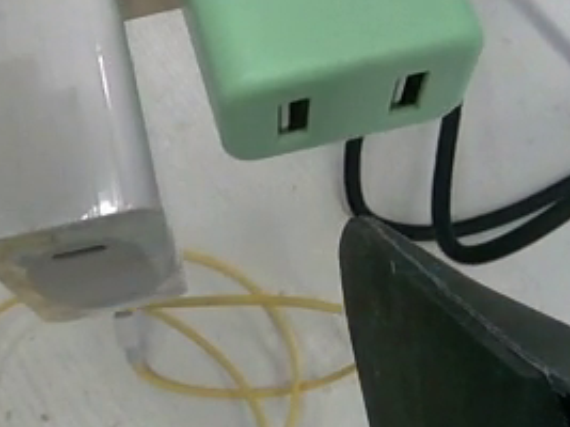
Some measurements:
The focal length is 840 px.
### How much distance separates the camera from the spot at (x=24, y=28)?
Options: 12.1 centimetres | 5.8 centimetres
12.1 centimetres

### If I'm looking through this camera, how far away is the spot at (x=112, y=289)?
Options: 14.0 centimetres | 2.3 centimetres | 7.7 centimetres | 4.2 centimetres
14.0 centimetres

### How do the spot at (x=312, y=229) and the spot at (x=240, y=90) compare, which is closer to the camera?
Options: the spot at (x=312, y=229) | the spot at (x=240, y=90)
the spot at (x=240, y=90)

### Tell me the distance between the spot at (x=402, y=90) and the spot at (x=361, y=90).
0.8 centimetres

